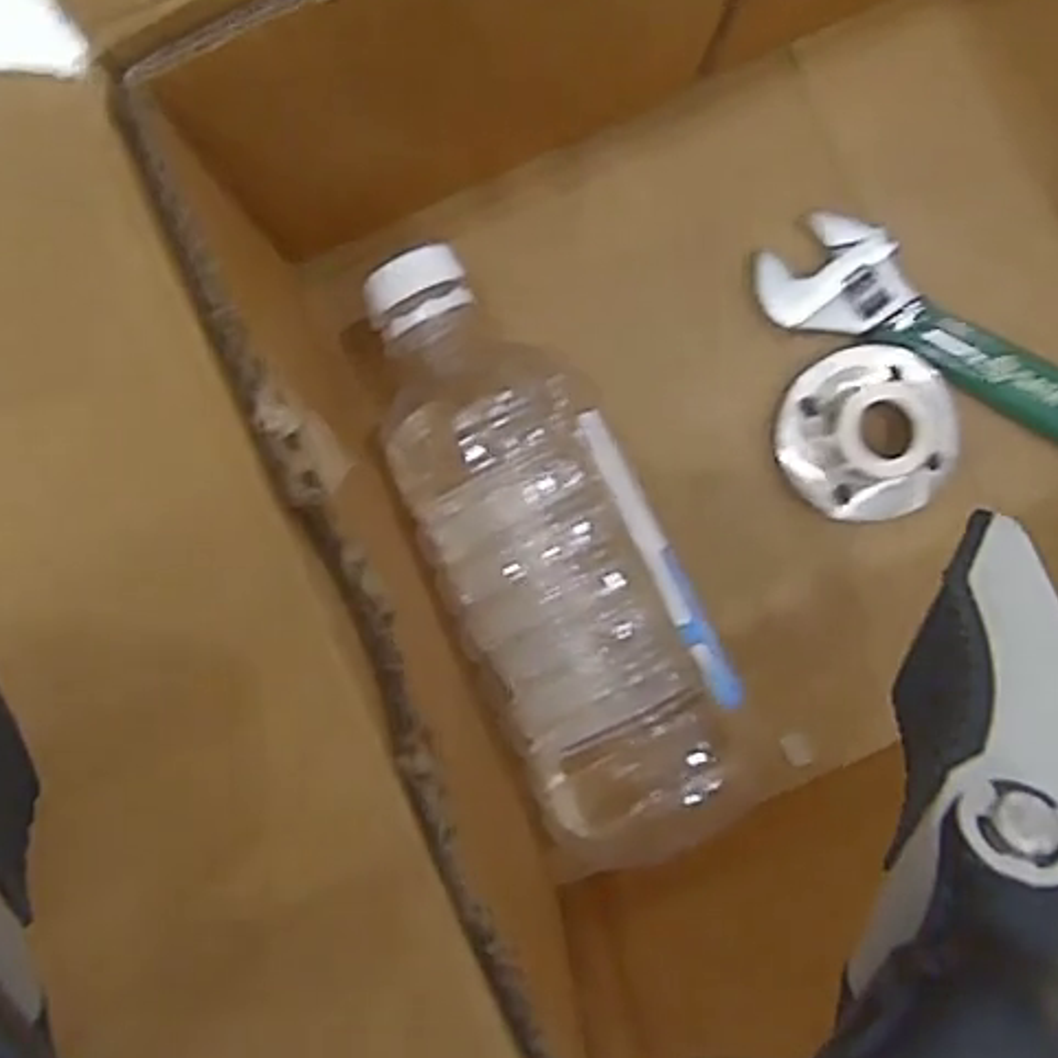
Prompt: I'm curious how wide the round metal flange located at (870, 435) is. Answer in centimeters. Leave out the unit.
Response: 5.7

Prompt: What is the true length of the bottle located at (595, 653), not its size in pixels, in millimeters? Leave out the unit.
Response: 181

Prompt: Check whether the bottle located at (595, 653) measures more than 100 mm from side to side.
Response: no

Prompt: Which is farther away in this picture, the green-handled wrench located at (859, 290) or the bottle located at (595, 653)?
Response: green-handled wrench

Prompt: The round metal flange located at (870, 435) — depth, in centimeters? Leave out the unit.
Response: 33.8

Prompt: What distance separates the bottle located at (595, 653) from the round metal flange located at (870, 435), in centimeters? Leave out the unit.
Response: 12.9

